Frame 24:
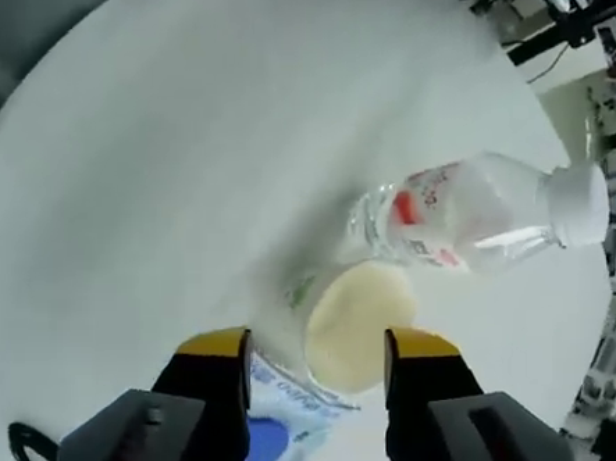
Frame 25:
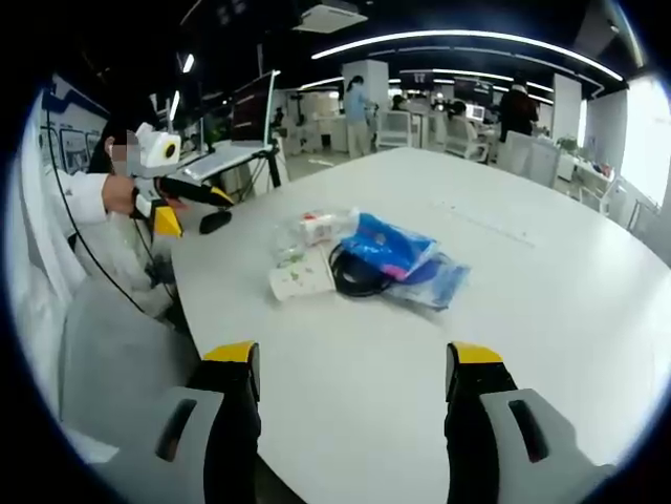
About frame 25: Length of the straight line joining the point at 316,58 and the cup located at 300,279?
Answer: It's about 6396 millimeters.
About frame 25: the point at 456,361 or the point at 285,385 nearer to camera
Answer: The point at 456,361, by the look of it.
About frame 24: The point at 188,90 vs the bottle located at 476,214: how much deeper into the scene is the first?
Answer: 79 millimeters, approximately.
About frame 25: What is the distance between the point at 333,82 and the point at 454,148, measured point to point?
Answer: 4129 millimeters or so.
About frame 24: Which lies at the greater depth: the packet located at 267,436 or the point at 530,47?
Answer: I'd go with the point at 530,47.
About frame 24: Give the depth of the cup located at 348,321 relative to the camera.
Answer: 141 millimeters, roughly.
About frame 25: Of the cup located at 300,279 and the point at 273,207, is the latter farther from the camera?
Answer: yes
